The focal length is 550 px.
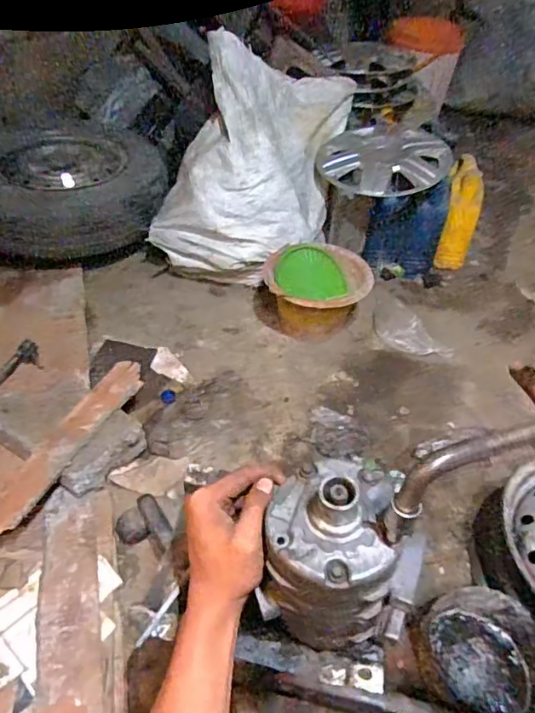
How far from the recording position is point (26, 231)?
4.550ft

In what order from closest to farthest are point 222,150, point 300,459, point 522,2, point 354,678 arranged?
1. point 354,678
2. point 300,459
3. point 222,150
4. point 522,2

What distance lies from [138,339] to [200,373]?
0.19 metres

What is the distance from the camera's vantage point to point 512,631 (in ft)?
2.85

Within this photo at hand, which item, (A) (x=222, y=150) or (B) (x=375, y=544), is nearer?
(B) (x=375, y=544)

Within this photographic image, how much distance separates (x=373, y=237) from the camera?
1.50 metres

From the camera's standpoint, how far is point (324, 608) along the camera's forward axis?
48.6 centimetres

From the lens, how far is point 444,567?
965 millimetres

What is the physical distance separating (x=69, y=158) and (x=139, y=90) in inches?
11.85

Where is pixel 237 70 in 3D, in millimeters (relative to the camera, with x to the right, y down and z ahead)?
(-73, -694, 1327)

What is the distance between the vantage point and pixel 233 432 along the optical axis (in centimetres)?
109.6

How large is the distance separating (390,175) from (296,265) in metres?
0.37

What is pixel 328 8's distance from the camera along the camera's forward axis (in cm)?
147.4

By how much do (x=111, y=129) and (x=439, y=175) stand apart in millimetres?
896

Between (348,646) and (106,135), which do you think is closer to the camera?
(348,646)

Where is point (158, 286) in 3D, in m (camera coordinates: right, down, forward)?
(-0.278, -0.180, 1.405)

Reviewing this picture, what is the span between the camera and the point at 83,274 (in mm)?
1412

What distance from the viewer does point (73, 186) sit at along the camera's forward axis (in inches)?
56.07

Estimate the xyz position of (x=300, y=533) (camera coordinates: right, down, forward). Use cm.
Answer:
(2.4, 13.3, 41.0)

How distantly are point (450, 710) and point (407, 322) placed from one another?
2.759 ft

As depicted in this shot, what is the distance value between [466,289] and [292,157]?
0.59 metres

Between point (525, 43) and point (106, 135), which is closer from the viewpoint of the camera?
point (106, 135)

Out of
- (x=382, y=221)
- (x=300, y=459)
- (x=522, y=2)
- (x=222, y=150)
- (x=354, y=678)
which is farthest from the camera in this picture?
(x=522, y=2)
